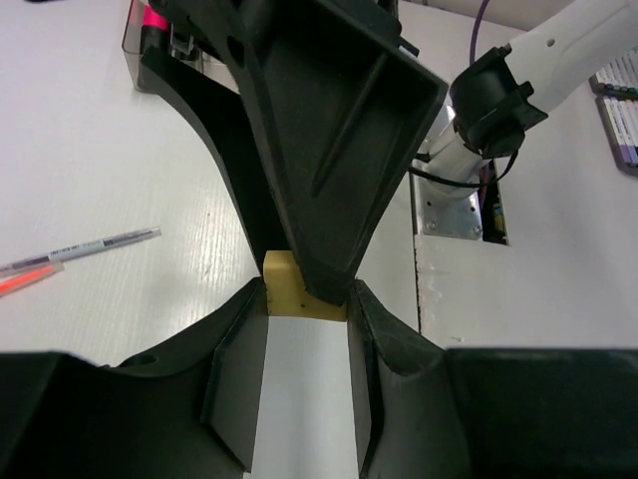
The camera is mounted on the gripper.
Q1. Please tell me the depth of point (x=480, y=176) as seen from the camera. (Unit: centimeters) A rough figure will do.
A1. approximately 51cm

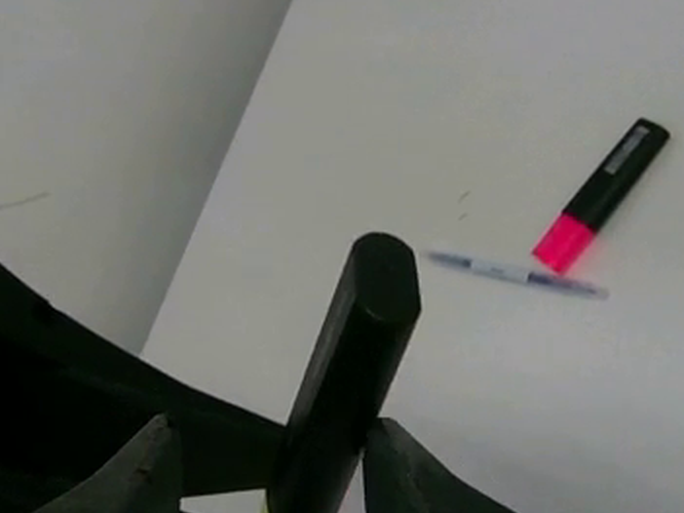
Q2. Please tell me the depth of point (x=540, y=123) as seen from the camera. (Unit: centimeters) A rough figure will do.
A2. approximately 55cm

